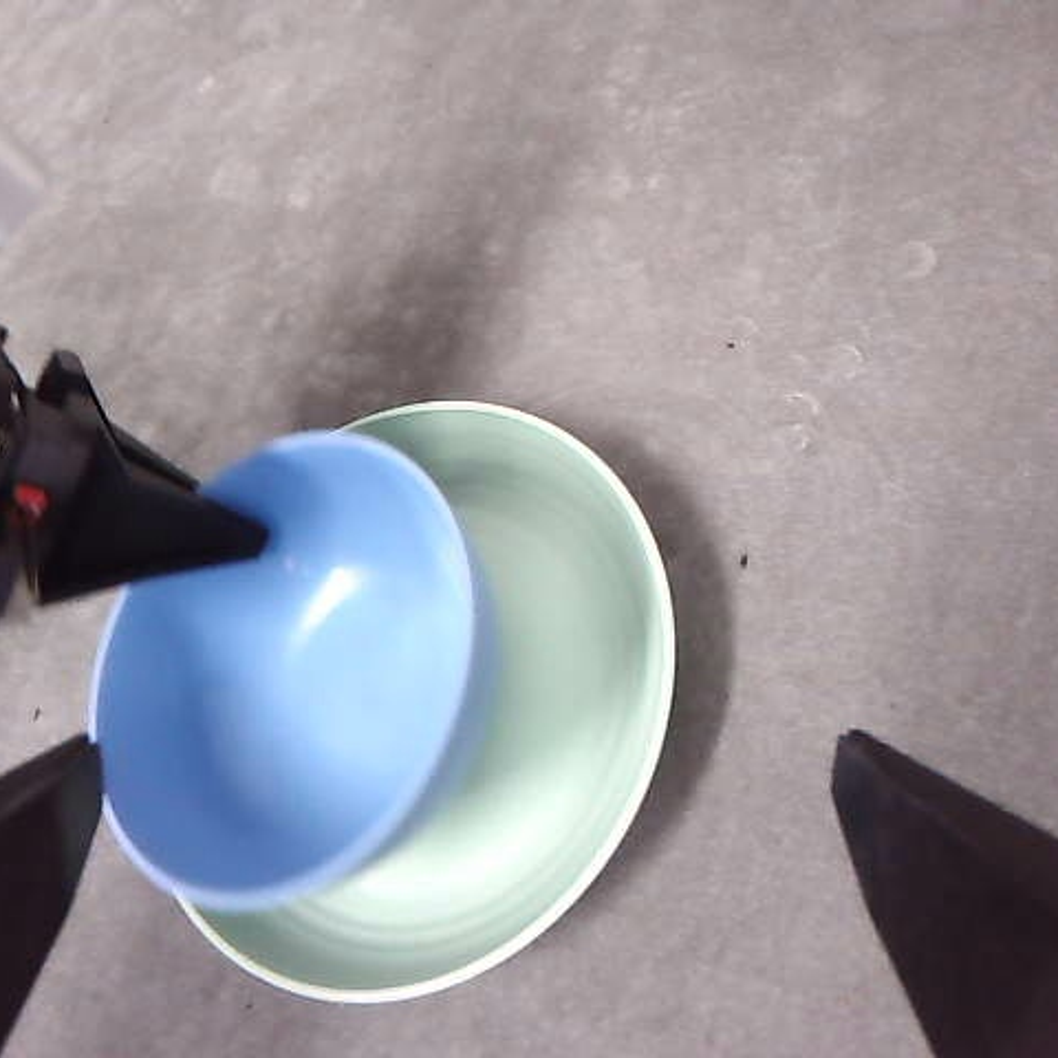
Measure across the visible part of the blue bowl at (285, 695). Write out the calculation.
True size ~ 13.3 cm
Opposite edges: (144, 870), (439, 494)
Size in pixels = sqrt((439 - 144)**2 + (870 - 494)**2) = 478 px
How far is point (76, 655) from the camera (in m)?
0.428
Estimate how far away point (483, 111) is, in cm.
45.9
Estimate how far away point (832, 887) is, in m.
0.268
